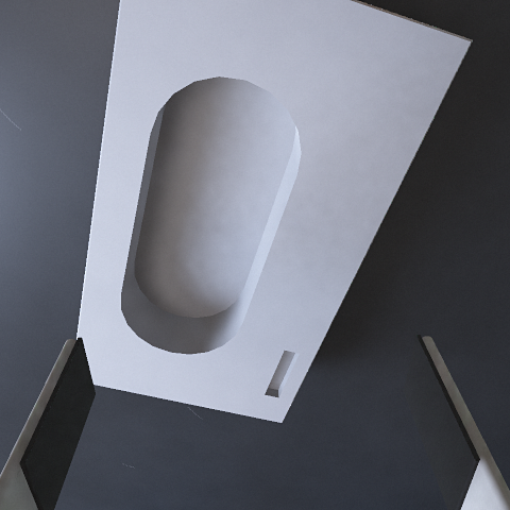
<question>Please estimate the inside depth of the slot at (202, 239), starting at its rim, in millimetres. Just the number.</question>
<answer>23</answer>
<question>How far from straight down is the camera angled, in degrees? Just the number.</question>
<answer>32</answer>
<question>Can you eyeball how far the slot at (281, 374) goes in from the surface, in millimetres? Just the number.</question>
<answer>4</answer>
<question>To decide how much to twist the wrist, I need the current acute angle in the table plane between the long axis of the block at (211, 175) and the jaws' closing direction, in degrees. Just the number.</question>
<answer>73</answer>
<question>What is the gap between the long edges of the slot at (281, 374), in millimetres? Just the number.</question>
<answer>6</answer>
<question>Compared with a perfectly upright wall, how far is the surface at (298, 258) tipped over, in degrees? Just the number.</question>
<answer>90</answer>
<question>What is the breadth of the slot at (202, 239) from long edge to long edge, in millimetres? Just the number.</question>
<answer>46</answer>
